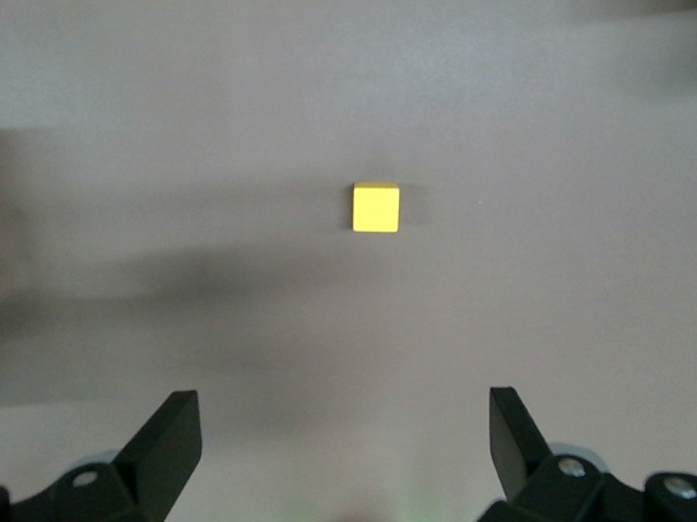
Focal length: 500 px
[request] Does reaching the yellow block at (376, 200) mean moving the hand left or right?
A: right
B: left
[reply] A
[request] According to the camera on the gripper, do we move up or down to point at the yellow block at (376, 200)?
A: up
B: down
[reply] A
